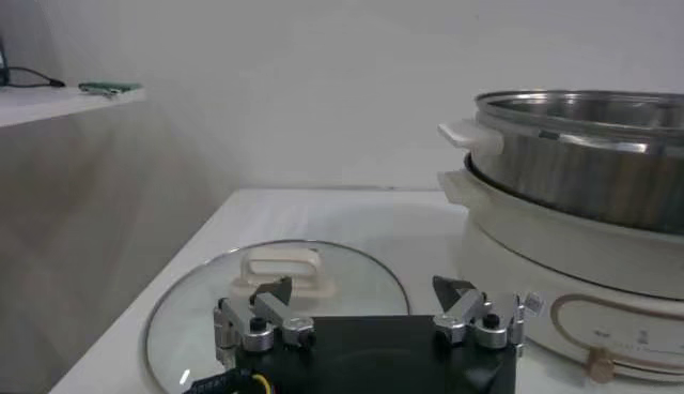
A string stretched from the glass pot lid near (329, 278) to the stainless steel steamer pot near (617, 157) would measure 32.4 cm.
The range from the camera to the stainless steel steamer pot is 24.2 cm.
